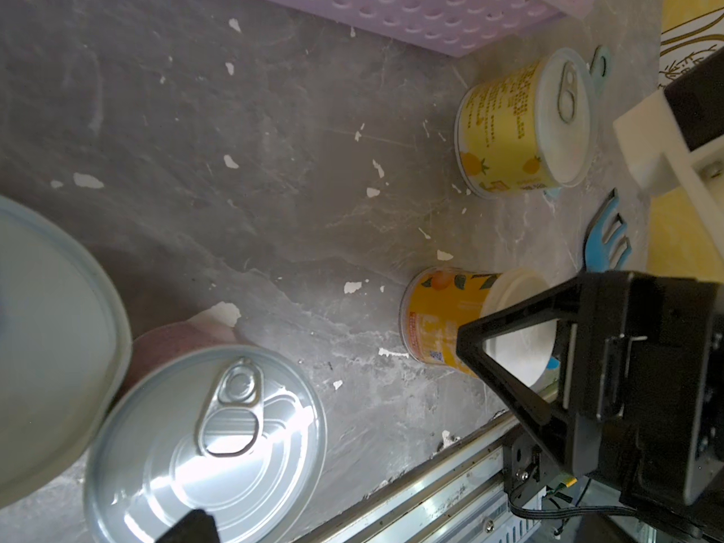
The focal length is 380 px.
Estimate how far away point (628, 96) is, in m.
0.422
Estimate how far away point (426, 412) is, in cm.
27.6
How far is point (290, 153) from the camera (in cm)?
19.2
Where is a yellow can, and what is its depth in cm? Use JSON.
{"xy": [525, 120], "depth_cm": 22.2}
